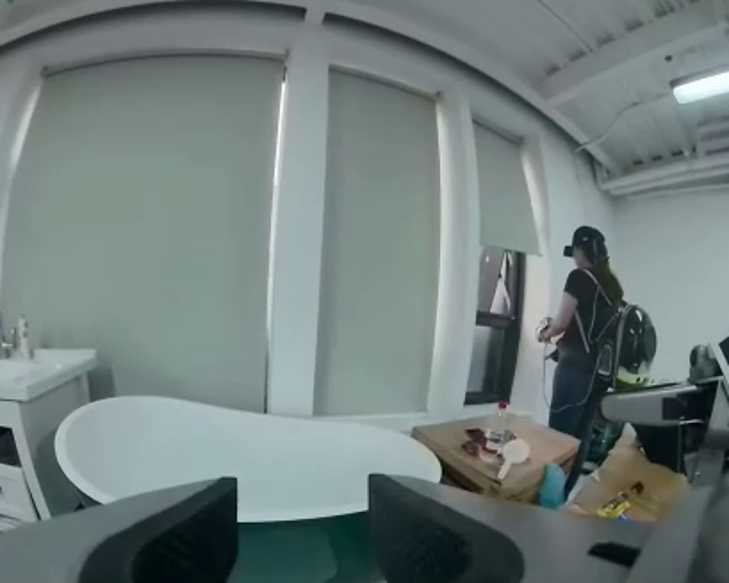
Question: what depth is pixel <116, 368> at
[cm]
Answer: 92.4

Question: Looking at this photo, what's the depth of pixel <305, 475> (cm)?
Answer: 97.2

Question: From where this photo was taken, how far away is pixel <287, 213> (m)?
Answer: 1.238

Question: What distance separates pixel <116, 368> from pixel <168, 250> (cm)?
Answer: 65.1

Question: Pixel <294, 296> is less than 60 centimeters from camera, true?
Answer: No

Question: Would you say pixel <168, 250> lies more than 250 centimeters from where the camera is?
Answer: No

